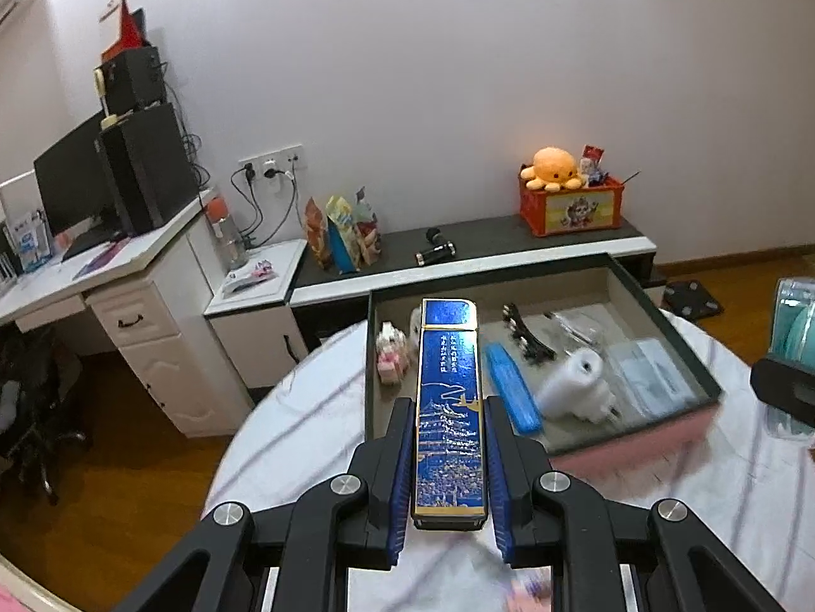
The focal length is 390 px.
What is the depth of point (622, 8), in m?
0.981
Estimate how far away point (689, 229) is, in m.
1.540
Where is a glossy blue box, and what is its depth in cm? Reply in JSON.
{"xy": [448, 412], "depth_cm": 10.9}
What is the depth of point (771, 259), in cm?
168.6
